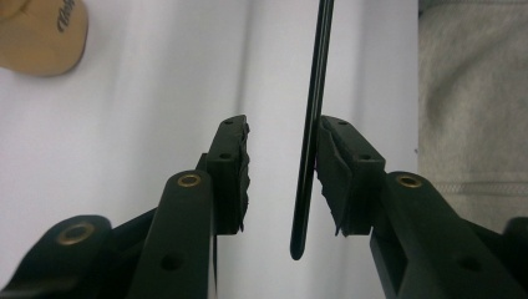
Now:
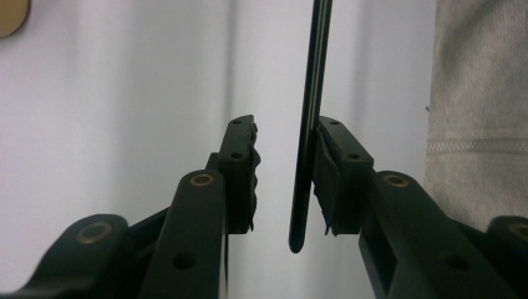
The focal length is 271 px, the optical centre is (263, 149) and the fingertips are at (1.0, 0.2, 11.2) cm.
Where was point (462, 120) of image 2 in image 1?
[449, 164]
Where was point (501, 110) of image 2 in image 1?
[482, 156]
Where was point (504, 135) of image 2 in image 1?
[488, 178]
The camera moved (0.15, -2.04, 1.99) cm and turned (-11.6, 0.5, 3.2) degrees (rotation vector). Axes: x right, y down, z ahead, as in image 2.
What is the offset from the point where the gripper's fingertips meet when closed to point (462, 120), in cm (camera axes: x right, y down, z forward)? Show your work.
In image 1: (449, 164)
Lens distortion: small, but there's too little parallax to triangulate reliably
Depth by eye ~ 22.4 cm
Right of the camera ~ 16.6 cm
Down from the camera ~ -2.5 cm
From the fingertips = (right, down, depth) - fingertips = (16.6, -2.5, 22.4) - (1.0, 0.2, 11.2) = (15.6, -2.7, 11.2) cm
Between the fingers? no
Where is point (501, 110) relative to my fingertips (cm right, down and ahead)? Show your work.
In image 1: (482, 156)
Lens distortion: small
With the camera's turn undone = (482, 156) rotated by (11.6, -0.5, -3.2) degrees = (481, 88)
Disparity in y = 88 - 110 = -22 px
Pixels from centre = 88 - 149 = -61 px
Depth = (focal length * move down - pixels from centre * move ahead) / disparity = (271 * (-2.04) - (-61) * 1.99) / (-22) = (-552.84 - (-121.39)) / (-22) = -431.45 / (-22) = 19.6 cm
Right of the camera ~ 17.4 cm
Down from the camera ~ -2.9 cm
From the fingertips = (right, down, depth) - fingertips = (17.4, -2.9, 19.6) - (1.0, 0.2, 11.2) = (16.4, -3.1, 8.4) cm
Between the fingers? no
